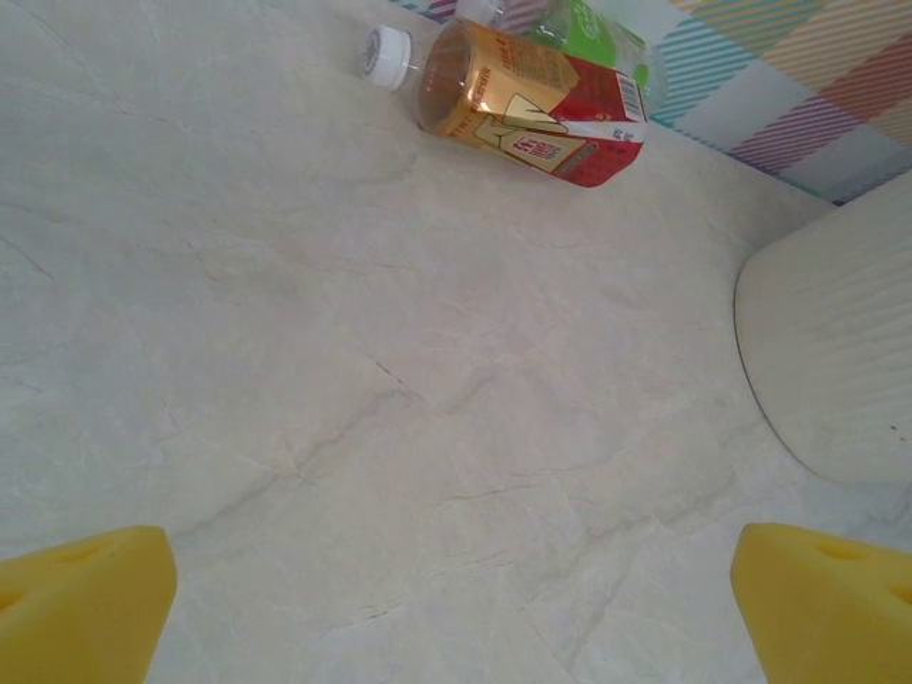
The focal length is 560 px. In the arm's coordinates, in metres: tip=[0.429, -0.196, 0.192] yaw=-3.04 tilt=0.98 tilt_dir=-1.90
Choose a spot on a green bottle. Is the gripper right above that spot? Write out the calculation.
Green bottle: pixel (599, 29)
Going straight down, the gripper lands at: (232, 570)
Offset right in the picture ≈ 0.175 m
Offset up in the picture ≈ 0.342 m
Picture right, in the arm's axes = (cos(yaw), sin(yaw)) = (cos(-3.04), sin(-3.04)) = (-0.995, -0.101)
Picture up, in the arm's axes = (-sin(yaw), cos(yaw)) = (0.101, -0.995)
Move = offset right × picture right + offset up × picture up = 0.175 × (-0.995, -0.101) + 0.342 × (0.101, -0.995) = (-0.140, -0.358) m
New position = tip + move = (0.429, -0.196) + (-0.140, -0.358) = (0.289, -0.554) m
Length of the move = √((-0.140)² + (-0.358)²) = 0.384 m
Lined up (within 0.02 m)? 0.384 ≥ 0.02, so no
